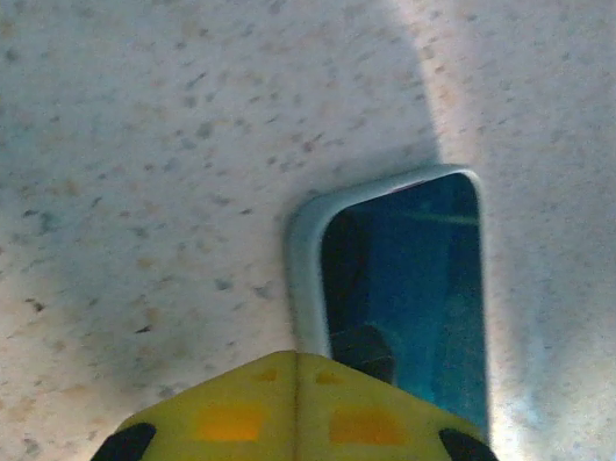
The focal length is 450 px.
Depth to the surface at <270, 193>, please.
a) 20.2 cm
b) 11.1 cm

b)

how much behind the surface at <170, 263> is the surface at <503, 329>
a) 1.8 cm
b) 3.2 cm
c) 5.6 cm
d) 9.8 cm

d)

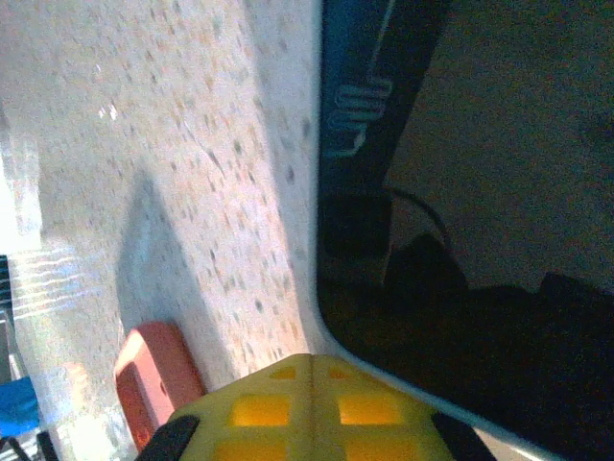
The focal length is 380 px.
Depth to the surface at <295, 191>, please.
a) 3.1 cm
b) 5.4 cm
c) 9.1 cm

c)

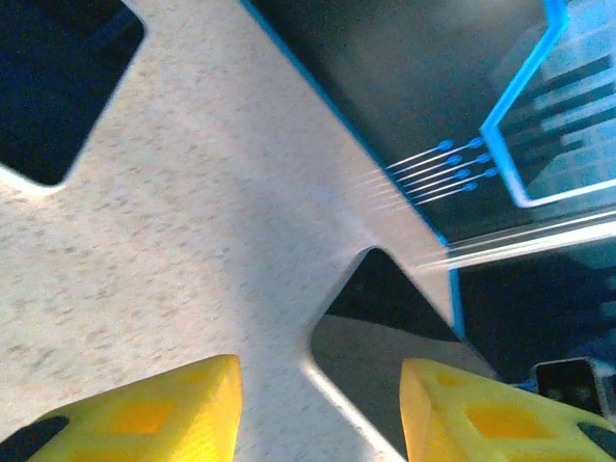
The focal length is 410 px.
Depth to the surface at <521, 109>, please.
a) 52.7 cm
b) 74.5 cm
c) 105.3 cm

a)

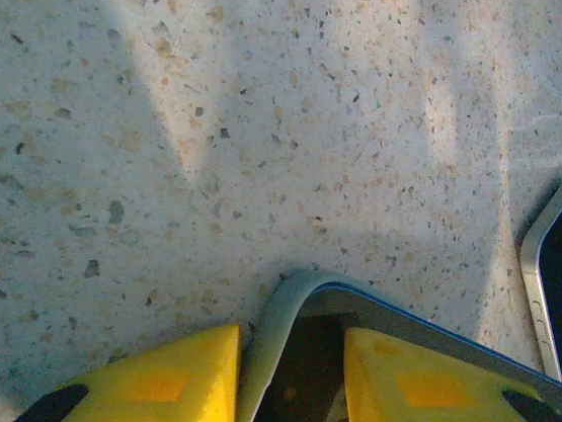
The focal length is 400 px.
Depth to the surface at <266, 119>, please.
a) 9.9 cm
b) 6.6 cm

a)

